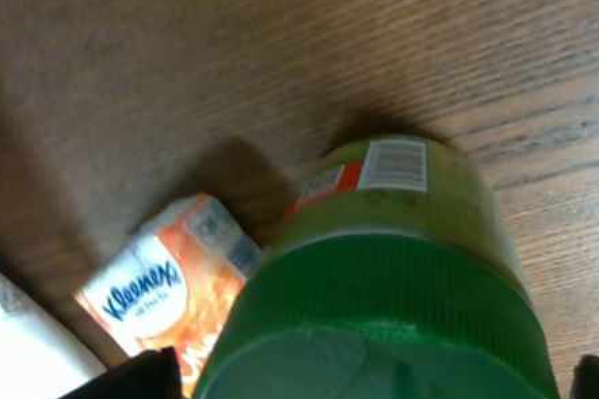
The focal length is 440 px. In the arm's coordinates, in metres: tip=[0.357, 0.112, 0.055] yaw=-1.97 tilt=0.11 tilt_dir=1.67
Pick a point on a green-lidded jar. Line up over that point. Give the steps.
Green-lidded jar: pixel (380, 365)
Spot straight below the gripper: (385, 230)
Offset right in the picture: about 0.004 m
Offset up in the picture: about 0.024 m (as if seen from straight overhead; perspective puts the point's pixel below the landing spot)
Picture right, in the arm's axes = (cos(yaw), sin(yaw)) = (cos(-1.97), sin(-1.97)) = (-0.389, -0.921)
Picture up, in the arm's axes = (-sin(yaw), cos(yaw)) = (0.921, -0.389)
Move = offset right * picture right + offset up * picture up = 0.004 * (-0.389, -0.921) + 0.024 * (0.921, -0.389) = (0.021, -0.013) m
Target = tip + move = (0.357, 0.112) + (0.021, -0.013) = (0.378, 0.099) m
Length of the move = sqrt(0.021^2 + (-0.013)^2) = 0.025 m
Lined up before moving (within 0.02 m)? 0.025 >= 0.02, so no
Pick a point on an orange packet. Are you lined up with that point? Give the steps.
Orange packet: pixel (160, 295)
Spot straight below the gripper: (385, 230)
Offset right in the picture: about -0.071 m
Offset up in the picture: about -0.014 m
Picture right, in the arm's axes = (cos(yaw), sin(yaw)) = (cos(-1.97), sin(-1.97)) = (-0.389, -0.921)
Picture up, in the arm's axes = (-sin(yaw), cos(yaw)) = (0.921, -0.389)
Move = offset right * picture right + offset up * picture up = -0.071 * (-0.389, -0.921) + (-0.014) * (0.921, -0.389) = (0.015, 0.071) m
Target = tip + move = (0.357, 0.112) + (0.015, 0.071) = (0.372, 0.183) m
Length of the move = sqrt(0.015^2 + 0.071^2) = 0.073 m
Lined up (within 0.02 m)? 0.073 >= 0.02, so no
